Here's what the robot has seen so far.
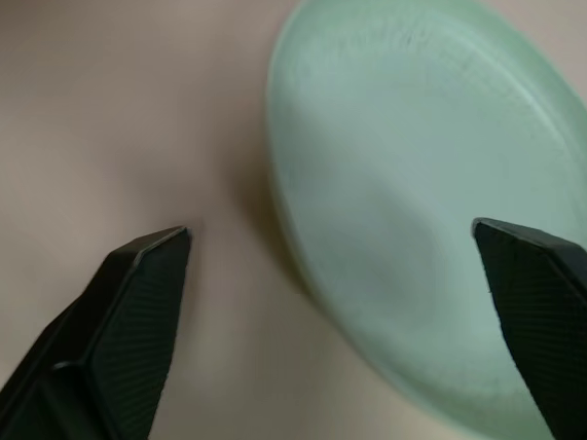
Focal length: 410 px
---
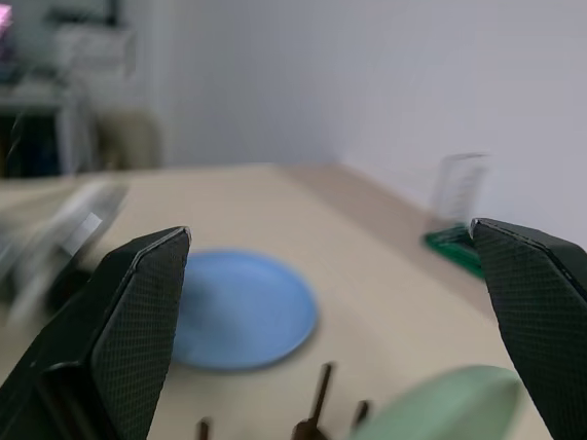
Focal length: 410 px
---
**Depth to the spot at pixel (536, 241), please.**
7.8 cm

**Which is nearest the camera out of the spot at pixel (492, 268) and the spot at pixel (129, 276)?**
the spot at pixel (129, 276)

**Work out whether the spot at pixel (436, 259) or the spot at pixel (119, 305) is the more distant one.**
the spot at pixel (436, 259)

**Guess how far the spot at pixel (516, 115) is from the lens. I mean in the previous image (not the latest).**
21.2 cm

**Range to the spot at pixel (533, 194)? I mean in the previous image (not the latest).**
20.0 cm

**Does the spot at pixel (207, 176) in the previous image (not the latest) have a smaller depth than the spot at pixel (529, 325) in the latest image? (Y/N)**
N

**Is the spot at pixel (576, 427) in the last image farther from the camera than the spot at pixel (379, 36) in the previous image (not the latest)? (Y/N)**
N

